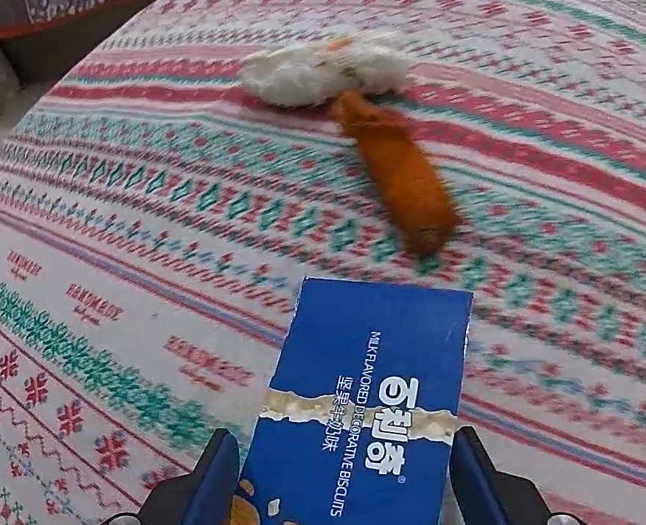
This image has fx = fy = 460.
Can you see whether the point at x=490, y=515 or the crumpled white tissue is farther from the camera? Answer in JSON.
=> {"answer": "crumpled white tissue"}
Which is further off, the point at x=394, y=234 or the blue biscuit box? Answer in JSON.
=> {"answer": "point at x=394, y=234"}
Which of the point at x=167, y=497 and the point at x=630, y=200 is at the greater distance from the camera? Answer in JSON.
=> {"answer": "point at x=630, y=200"}
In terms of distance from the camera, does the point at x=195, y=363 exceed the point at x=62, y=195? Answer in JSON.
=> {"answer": false}
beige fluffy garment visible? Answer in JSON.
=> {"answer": false}
